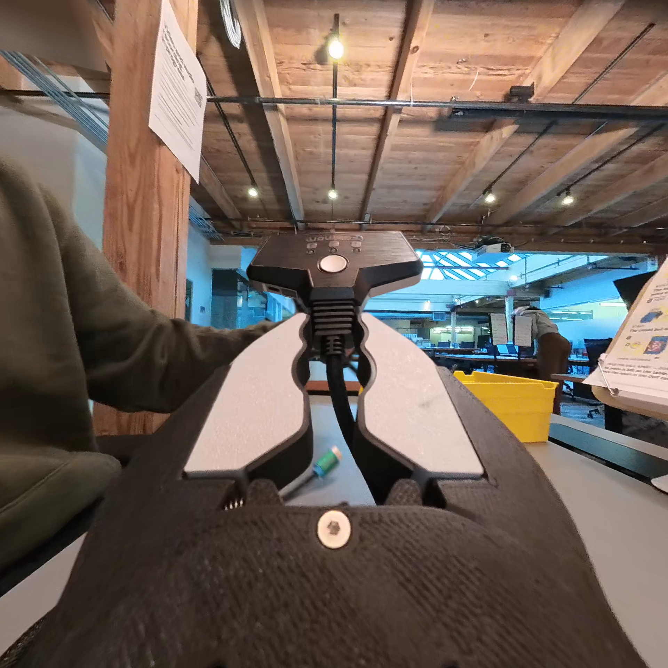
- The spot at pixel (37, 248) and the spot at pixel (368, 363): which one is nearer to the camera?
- The spot at pixel (368, 363).
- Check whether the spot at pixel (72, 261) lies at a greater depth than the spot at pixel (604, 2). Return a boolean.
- False
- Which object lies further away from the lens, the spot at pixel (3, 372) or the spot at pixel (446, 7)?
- The spot at pixel (446, 7).
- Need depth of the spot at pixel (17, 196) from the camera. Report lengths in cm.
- About 26.5 centimetres.
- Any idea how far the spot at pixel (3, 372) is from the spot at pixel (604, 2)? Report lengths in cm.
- About 357.0 centimetres.
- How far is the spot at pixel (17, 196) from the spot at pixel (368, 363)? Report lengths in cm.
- About 38.1 centimetres.
